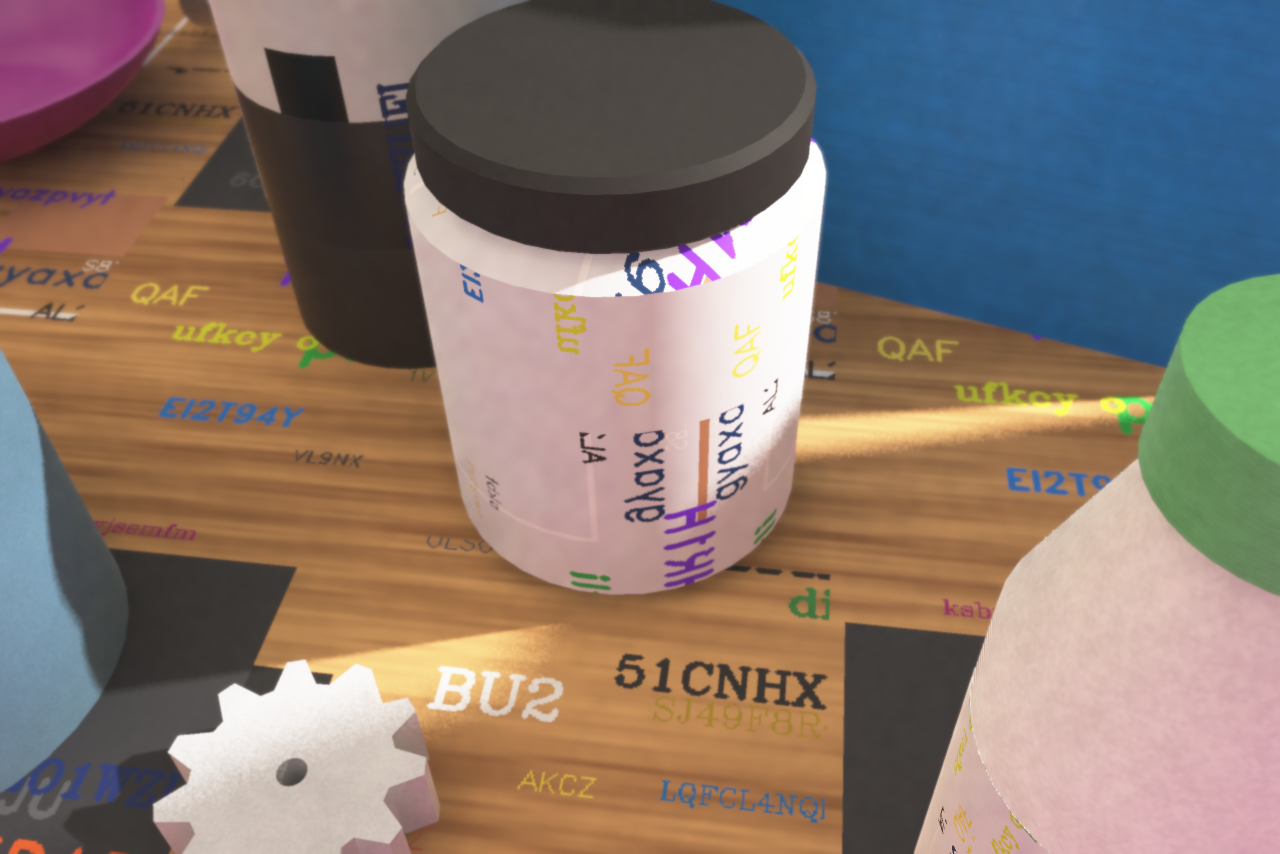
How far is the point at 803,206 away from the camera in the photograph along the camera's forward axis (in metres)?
0.208

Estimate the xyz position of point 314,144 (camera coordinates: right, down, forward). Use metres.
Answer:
(-0.076, -0.066, 0.267)

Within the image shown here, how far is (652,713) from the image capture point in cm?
23.6

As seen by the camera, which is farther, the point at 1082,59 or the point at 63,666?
the point at 1082,59

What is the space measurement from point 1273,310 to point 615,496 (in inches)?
5.56

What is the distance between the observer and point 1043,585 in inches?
4.84

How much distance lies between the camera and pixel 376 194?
0.275 metres

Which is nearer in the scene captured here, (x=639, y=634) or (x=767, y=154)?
(x=767, y=154)

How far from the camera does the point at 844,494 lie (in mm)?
278

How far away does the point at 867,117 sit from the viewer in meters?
0.297

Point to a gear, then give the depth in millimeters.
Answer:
(302, 772), 214 millimeters

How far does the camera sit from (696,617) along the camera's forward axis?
25.3cm

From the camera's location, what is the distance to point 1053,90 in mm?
272

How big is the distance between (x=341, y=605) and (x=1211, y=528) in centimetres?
20.0

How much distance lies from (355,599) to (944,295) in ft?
0.595

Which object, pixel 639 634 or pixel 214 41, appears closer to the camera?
pixel 639 634

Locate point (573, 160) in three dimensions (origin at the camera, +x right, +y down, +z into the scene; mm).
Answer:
(-11, -44, 186)
